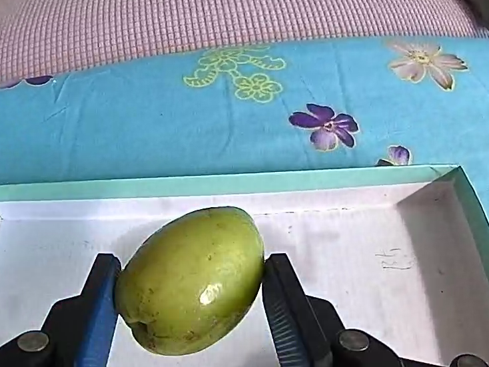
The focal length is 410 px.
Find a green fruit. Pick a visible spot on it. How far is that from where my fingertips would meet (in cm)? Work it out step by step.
Where the fingertips would meet: pixel (191, 272), depth ≈ 12.9 cm
Green fruit: pixel (188, 286), depth ≈ 10.6 cm
Ahead = object depth − fingertip depth = 10.6 − 12.9 = -2.3 cm
Right of the fingertips ≈ -0.1 cm
Down from the fingertips ≈ -0.3 cm
Straight-line distance = √(ahead² + right² + down²) = √((-2.3)² + (-0.1)² + (-0.3)²) = 2.3 cm
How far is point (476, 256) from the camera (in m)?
0.179
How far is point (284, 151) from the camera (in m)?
0.262
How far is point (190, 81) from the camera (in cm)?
32.2
